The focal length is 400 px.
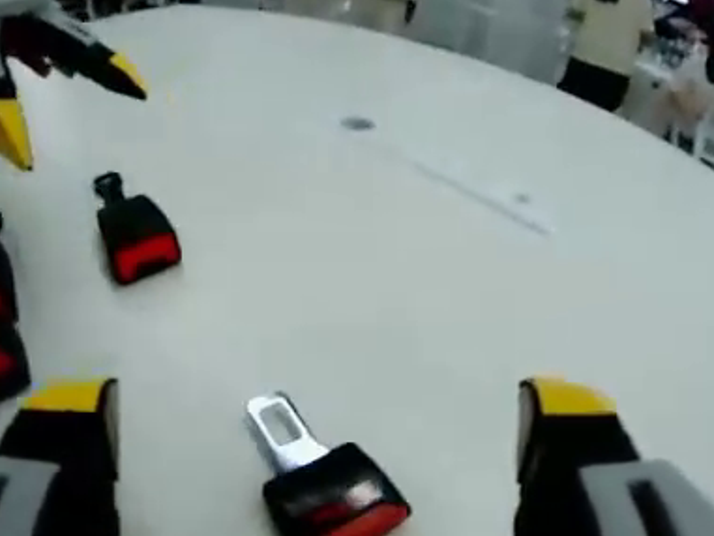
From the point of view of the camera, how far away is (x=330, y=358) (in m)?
0.22

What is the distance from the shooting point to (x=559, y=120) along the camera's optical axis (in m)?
0.58

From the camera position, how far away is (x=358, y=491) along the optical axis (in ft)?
0.45

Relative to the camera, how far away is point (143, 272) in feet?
0.76

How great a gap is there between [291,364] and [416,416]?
0.07m

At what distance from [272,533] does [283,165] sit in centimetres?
31.1

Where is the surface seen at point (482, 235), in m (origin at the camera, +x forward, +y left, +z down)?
(0.315, -0.104, -0.025)

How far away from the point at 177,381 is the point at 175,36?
99.6cm

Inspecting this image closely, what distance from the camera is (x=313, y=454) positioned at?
16.6cm

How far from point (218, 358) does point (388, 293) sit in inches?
4.51

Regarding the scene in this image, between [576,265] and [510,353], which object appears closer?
[510,353]

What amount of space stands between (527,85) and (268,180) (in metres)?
0.67

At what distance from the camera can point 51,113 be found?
1.392ft

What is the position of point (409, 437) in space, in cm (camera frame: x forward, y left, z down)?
(18.7, -2.8, 8.6)

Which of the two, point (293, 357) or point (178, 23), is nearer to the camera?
point (293, 357)

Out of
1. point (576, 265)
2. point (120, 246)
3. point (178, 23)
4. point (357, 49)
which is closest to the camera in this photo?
point (120, 246)

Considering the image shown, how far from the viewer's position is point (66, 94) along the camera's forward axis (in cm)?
48.6

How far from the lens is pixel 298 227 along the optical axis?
0.30m

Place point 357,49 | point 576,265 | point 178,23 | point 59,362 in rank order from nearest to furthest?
1. point 59,362
2. point 576,265
3. point 357,49
4. point 178,23

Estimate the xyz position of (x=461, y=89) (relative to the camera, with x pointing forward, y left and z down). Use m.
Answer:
(0.622, -0.192, -0.303)

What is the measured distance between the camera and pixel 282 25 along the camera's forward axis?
94.9 cm

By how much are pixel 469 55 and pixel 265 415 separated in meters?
1.14
